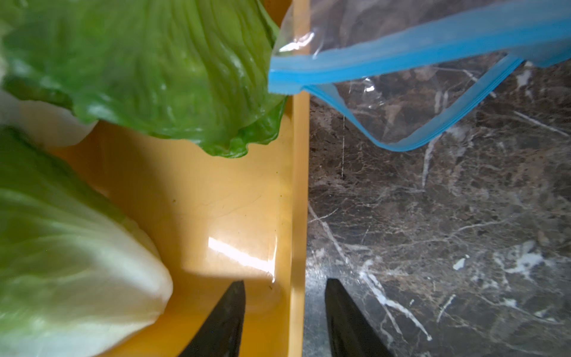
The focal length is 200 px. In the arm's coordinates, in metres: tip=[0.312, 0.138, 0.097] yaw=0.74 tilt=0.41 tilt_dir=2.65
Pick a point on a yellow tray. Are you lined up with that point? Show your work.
Yellow tray: pixel (216, 201)
Spot straight below the gripper: (288, 276)
Offset right in the picture ≈ -0.076 m
Offset up in the picture ≈ 0.022 m
Picture right, in the arm's axes = (cos(yaw), sin(yaw)) = (cos(0.74), sin(0.74)) = (0.738, 0.674)
Picture up, in the arm's axes = (-sin(yaw), cos(yaw)) = (-0.674, 0.738)
Move = offset right · picture right + offset up · picture up = -0.076 · (0.738, 0.674) + 0.022 · (-0.674, 0.738) = (-0.071, -0.035) m
New position = tip + move = (0.312, 0.138) + (-0.071, -0.035) = (0.241, 0.103) m
Length of the move = √((-0.071)² + (-0.035)²) = 0.079 m
Lined up (within 0.02 m)? 0.079 ≥ 0.02, so no
